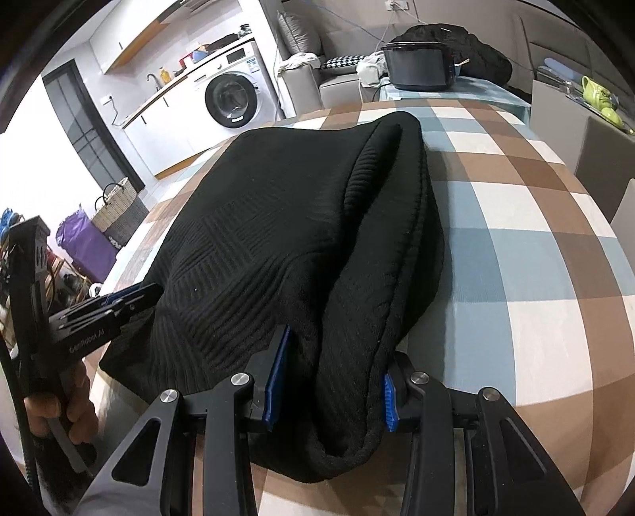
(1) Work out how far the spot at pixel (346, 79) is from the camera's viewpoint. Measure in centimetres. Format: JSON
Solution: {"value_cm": 133.4}
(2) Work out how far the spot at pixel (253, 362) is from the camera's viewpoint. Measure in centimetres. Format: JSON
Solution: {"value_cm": 9.0}
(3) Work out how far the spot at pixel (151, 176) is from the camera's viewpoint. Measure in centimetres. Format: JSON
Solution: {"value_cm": 268.7}
